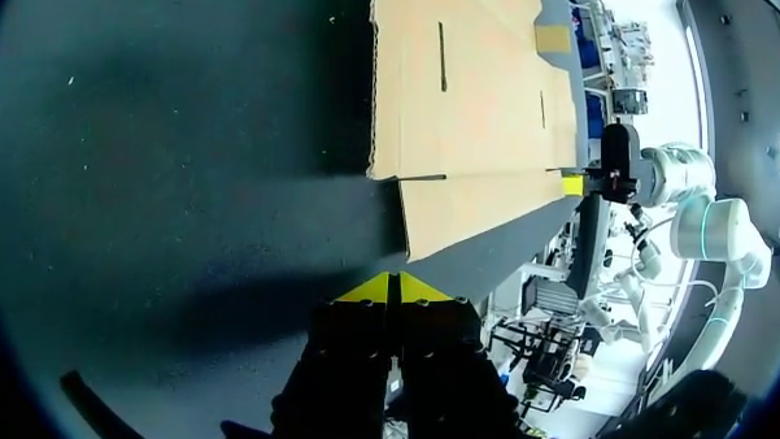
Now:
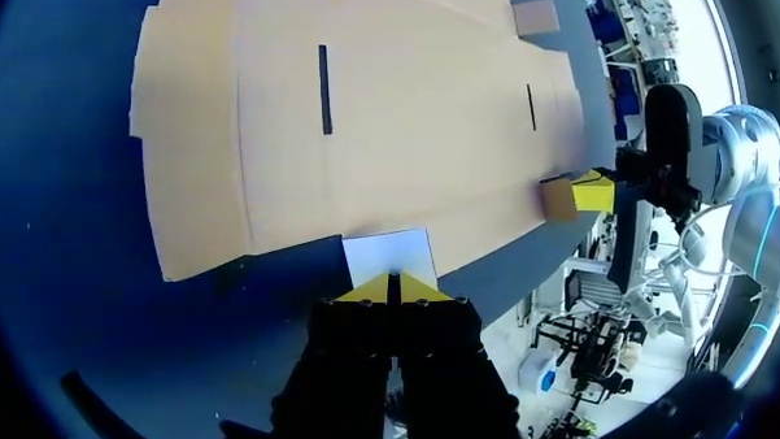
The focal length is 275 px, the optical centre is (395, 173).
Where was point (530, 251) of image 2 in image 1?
[534, 226]
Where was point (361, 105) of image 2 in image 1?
[461, 77]
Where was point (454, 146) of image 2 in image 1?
[504, 124]
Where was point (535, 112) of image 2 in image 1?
[545, 114]
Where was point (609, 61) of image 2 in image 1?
[584, 85]
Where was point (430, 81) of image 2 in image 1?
[494, 71]
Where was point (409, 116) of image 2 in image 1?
[484, 94]
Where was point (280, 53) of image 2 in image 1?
[417, 18]
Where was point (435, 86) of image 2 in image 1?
[496, 76]
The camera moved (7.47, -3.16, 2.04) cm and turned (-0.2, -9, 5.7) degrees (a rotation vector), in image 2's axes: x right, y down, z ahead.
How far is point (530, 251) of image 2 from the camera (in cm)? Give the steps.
Match in image 1: (534, 226)
Lens distortion: too large to triangulate
Estimated depth ≈ 22.2 cm
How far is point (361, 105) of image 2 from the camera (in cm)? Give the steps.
Match in image 1: (461, 77)
Lens distortion: small
Without the rotation = (461, 77) rotated by (0.2, 9, -5.7) degrees = (498, 63)
Parallax in x = 498 − 361 = 137 px
Pixels from centre = 498 − 395 = 103 px
Depth = (focal length × move right − pixels from centre × move ahead) ÷ parallax = (275 × 7.47 − 103 × 2.04) ÷ 137 = (2054.25 − 210.12) ÷ 137 = 1844.13 ÷ 137 = 13.5 cm
